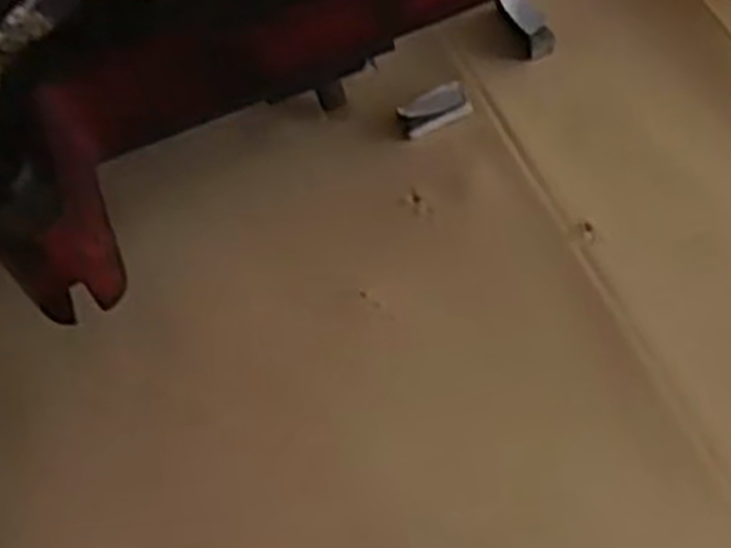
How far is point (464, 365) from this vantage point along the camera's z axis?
0.33m

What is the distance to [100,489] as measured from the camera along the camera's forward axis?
1.092 feet

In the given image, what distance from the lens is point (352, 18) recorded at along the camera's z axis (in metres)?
0.37

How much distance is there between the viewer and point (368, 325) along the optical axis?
351mm

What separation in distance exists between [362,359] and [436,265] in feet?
0.14

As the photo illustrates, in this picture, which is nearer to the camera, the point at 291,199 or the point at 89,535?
the point at 89,535

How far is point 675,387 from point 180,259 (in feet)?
0.57

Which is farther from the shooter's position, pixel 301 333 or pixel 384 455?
pixel 301 333

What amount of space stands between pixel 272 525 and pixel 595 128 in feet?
0.59

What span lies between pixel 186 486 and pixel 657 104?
0.21 m

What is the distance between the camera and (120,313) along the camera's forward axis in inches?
14.55

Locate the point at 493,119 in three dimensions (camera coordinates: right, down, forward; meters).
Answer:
(0.047, -0.057, 0.388)

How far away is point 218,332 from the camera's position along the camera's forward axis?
360mm

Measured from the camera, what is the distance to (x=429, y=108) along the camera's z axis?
39.6cm

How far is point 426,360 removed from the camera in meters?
0.34

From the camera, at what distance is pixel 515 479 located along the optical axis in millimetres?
305

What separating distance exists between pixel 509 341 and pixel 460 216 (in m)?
0.06

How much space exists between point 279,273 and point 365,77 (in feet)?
0.31

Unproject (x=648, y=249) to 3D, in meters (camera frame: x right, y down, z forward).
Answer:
(0.093, -0.008, 0.340)

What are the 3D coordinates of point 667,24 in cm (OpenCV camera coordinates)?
(11.6, -9.7, 39.8)

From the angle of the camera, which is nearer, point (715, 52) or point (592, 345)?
point (592, 345)
